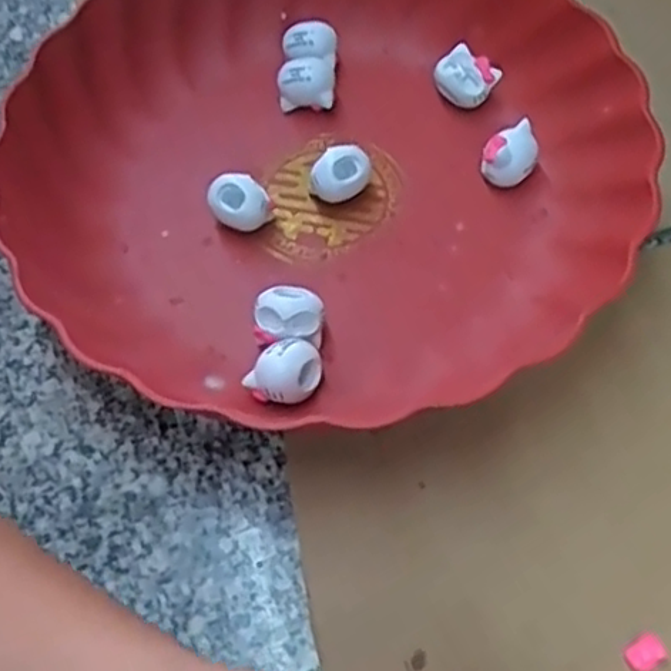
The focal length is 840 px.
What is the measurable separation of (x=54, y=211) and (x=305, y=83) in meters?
0.123

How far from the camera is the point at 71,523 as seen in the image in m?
0.298

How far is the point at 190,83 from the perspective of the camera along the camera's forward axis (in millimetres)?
387

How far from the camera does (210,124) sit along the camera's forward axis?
383mm

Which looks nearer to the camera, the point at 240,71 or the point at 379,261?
the point at 379,261

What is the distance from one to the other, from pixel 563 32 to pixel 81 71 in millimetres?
208

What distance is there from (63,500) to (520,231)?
0.206 m

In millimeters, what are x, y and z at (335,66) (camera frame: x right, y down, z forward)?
(0, -127, 389)

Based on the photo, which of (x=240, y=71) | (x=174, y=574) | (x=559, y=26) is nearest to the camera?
(x=174, y=574)

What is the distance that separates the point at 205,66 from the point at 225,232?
9.6 cm

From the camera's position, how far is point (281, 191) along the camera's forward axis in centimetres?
35.9

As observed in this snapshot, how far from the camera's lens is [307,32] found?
382mm

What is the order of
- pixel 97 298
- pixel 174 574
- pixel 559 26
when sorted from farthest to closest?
pixel 559 26
pixel 97 298
pixel 174 574

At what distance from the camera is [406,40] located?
15.39 inches

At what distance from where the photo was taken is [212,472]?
30.6 centimetres

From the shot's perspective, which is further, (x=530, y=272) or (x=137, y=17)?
(x=137, y=17)

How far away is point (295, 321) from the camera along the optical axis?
307 millimetres

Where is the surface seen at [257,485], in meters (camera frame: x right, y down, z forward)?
(-0.028, 0.053, 0.304)

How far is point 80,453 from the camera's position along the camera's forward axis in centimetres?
31.1

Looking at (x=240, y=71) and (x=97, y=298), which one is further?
(x=240, y=71)

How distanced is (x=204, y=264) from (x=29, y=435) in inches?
3.70

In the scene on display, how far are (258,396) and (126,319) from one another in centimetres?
6.7

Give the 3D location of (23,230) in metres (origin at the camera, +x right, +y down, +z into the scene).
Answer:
(-0.119, -0.040, 0.317)
